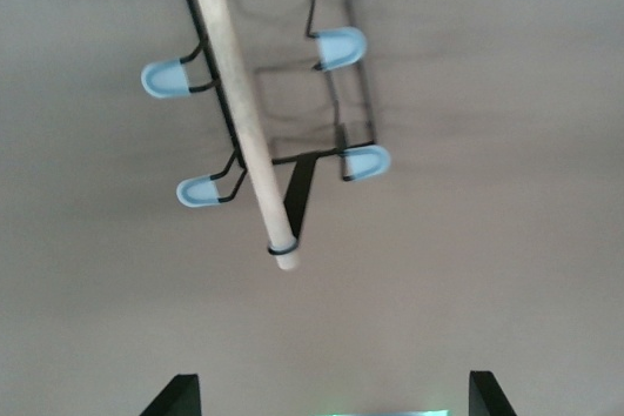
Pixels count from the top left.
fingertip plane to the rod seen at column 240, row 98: 3 inches
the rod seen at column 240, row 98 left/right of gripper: left
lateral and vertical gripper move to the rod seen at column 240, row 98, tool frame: left: 2 inches, up: 4 inches
